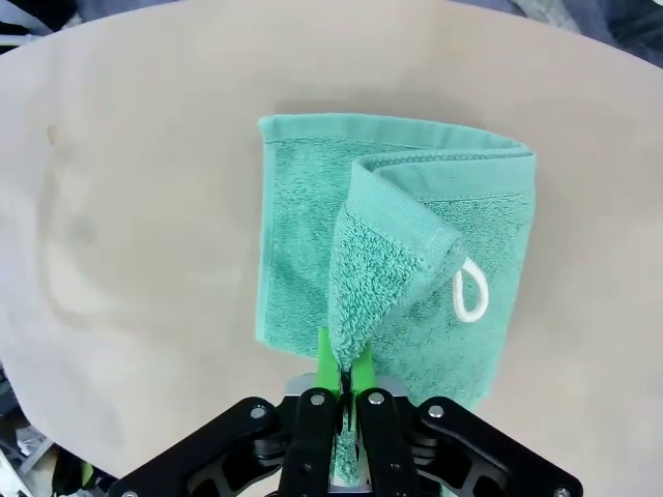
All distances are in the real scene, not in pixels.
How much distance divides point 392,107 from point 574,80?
126mm

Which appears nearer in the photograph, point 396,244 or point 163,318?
point 396,244

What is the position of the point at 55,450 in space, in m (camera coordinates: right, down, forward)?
(-1.489, 1.047, 1.412)

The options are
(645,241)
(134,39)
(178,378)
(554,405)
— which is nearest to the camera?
(645,241)

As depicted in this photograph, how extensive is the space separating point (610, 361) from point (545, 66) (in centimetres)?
23.5

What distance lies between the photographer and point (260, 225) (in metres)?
0.26

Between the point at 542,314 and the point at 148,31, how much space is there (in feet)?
1.20

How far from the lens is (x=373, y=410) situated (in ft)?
0.32

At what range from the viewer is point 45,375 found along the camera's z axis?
0.40m

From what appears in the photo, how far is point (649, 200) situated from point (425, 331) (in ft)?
0.64

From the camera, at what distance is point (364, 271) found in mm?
132

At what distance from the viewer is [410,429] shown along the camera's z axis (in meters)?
0.10

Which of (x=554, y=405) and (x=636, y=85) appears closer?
(x=636, y=85)

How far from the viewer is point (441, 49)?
20.2 cm

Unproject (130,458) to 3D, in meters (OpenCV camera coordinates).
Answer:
(-0.279, 0.278, 0.410)

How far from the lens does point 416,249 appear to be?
124 millimetres

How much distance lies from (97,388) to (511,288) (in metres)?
0.45

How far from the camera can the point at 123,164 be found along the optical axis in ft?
0.87

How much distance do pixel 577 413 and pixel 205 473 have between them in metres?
0.32

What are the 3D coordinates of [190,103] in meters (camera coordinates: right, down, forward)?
(-0.102, -0.110, 0.241)

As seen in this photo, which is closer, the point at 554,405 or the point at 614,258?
the point at 614,258

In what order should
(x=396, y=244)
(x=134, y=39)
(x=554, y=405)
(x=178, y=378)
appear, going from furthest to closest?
(x=178, y=378) → (x=554, y=405) → (x=134, y=39) → (x=396, y=244)

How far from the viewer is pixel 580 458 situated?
277 millimetres
